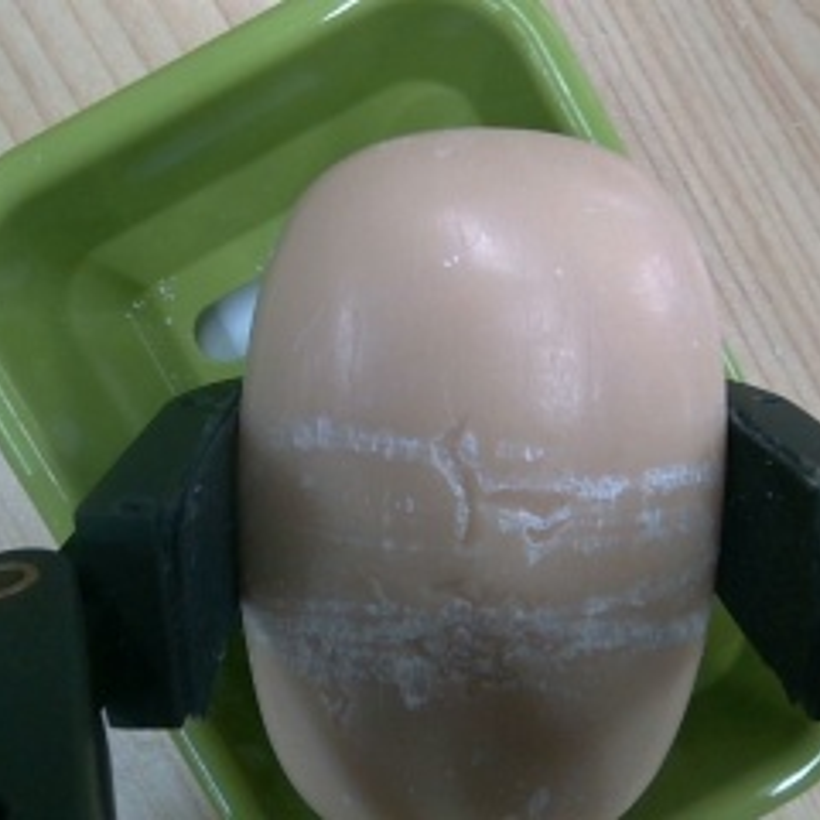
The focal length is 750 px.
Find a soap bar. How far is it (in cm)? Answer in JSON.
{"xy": [483, 421], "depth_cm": 7.0}
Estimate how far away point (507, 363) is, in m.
0.07
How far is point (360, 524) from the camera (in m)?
0.07
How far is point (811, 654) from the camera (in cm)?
7.3
